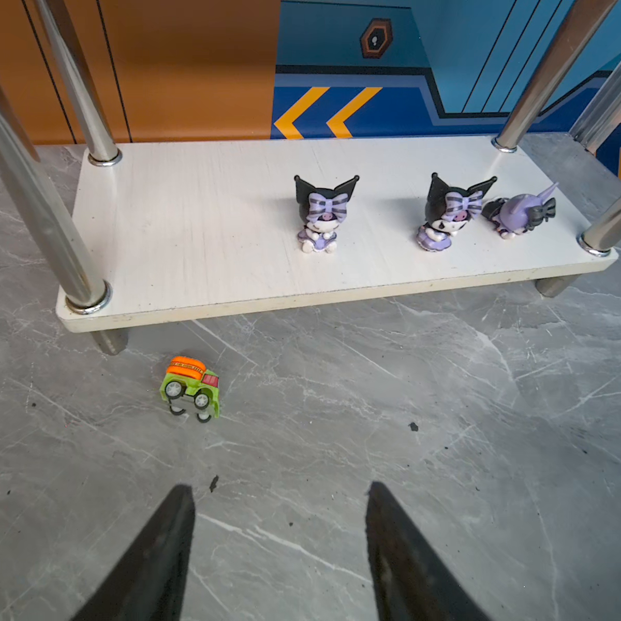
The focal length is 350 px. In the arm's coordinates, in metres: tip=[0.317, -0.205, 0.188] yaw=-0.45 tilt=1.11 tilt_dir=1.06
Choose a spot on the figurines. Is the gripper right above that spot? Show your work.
Figurines: pixel (325, 215)
Going straight down, the gripper lands at: (243, 552)
Error right in the picture ≈ 0.046 m
Error up in the picture ≈ 0.197 m
Picture right, in the arm's axes = (cos(yaw), sin(yaw)) = (cos(-0.45), sin(-0.45)) = (0.900, -0.435)
Picture up, in the arm's axes = (-sin(yaw), cos(yaw)) = (0.435, 0.900)
Move = error right × picture right + error up × picture up = 0.046 × (0.900, -0.435) + 0.197 × (0.435, 0.900) = (0.127, 0.157) m
Goal = tip + move = (0.317, -0.205) + (0.127, 0.157) = (0.444, -0.048) m
Length of the move = √(0.127² + 0.157²) = 0.202 m
Lined up (within 0.02 m)? 0.202 ≥ 0.02, so no
